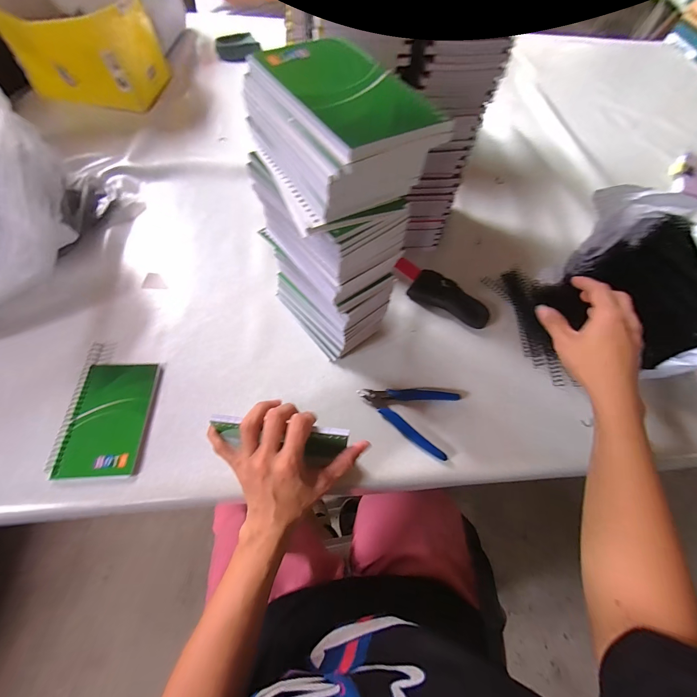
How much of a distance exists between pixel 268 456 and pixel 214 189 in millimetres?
506

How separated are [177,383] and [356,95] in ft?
1.145

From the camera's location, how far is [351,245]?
248 mm

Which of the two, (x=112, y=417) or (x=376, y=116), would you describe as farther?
(x=112, y=417)

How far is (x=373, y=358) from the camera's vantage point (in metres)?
0.414

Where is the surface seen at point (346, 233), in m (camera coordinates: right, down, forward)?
(-0.002, -0.089, 0.239)

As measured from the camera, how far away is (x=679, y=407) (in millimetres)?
394

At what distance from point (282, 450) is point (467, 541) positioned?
1.130ft

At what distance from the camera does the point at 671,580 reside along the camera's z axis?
9.26 inches

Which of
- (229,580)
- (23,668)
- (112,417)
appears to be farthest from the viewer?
(23,668)

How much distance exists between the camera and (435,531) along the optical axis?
44.3 cm

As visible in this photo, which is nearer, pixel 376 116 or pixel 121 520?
pixel 376 116

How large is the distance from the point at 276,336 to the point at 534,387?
0.351 metres

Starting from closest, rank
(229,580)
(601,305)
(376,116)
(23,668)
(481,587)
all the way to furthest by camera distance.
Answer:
(376,116), (229,580), (601,305), (481,587), (23,668)

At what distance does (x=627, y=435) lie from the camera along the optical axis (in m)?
0.268

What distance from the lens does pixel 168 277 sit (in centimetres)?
45.2

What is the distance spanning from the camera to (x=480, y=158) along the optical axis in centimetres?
62.1

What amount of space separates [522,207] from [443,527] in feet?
1.881

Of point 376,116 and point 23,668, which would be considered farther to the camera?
point 23,668

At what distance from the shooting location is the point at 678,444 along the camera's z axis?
0.390 m

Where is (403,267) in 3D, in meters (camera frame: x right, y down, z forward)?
(0.085, -0.126, 0.481)

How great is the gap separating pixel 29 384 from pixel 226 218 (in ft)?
1.155

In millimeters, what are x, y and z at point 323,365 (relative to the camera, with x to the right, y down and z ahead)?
(-33, 23, 406)
